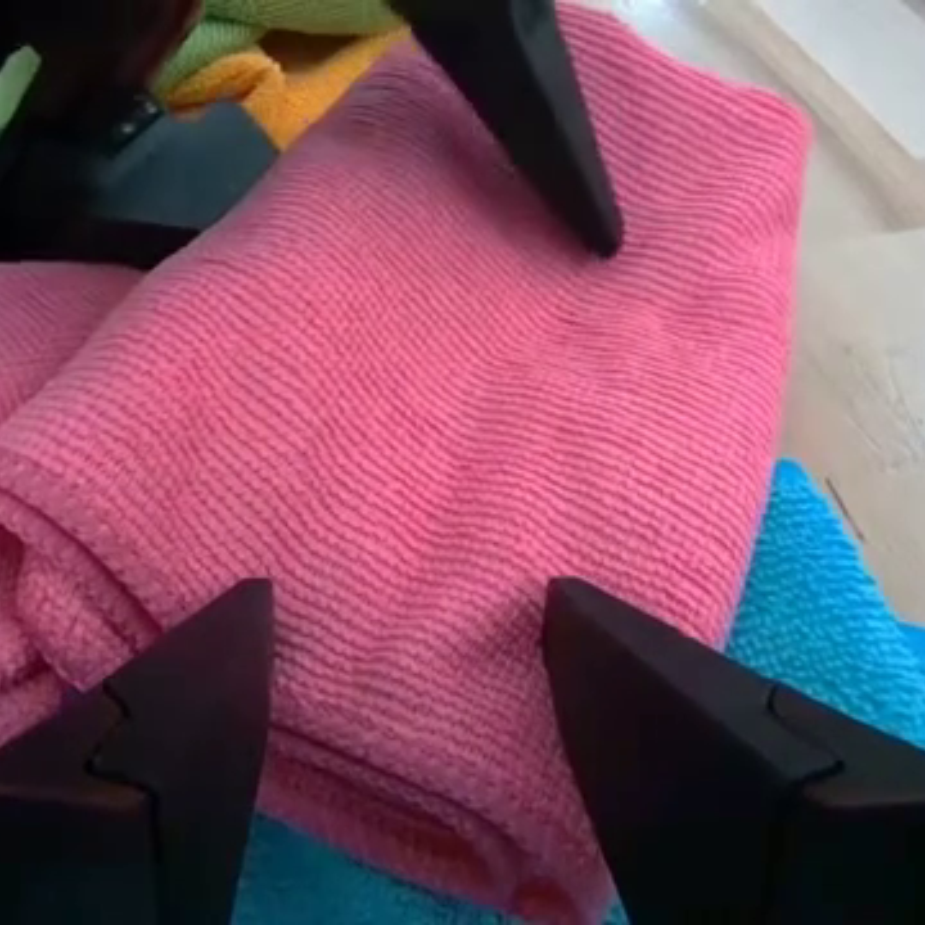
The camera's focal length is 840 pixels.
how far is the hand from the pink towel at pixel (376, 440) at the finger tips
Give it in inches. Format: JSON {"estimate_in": 1}
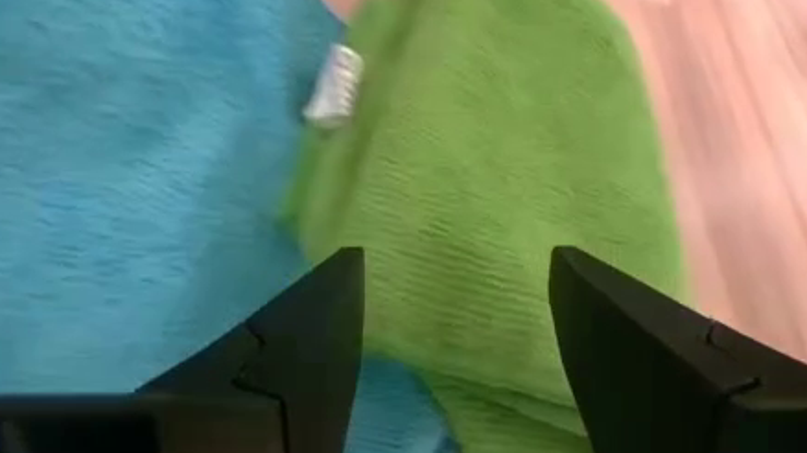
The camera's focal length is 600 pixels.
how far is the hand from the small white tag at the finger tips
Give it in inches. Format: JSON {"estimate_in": 3}
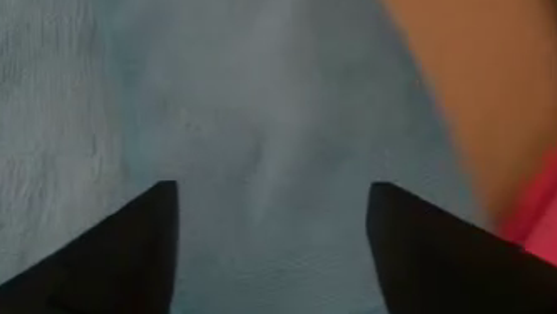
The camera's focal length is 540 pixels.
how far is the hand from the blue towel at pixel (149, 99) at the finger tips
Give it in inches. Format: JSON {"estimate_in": 4}
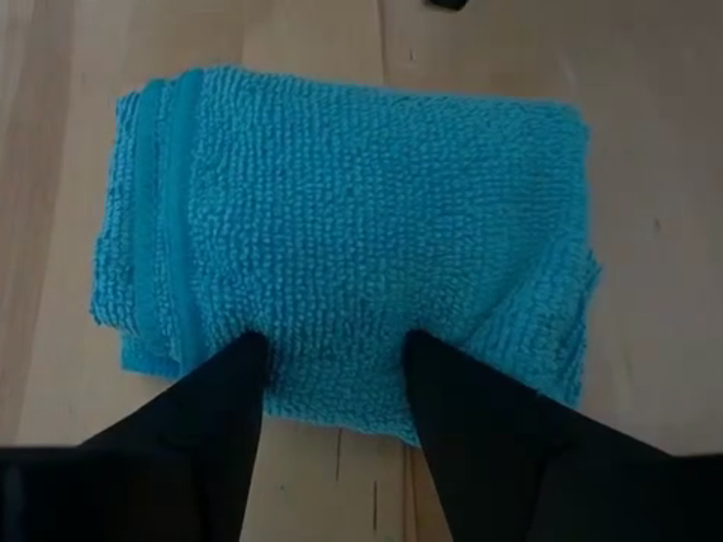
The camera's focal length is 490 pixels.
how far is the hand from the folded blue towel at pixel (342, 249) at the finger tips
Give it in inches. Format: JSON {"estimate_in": 1}
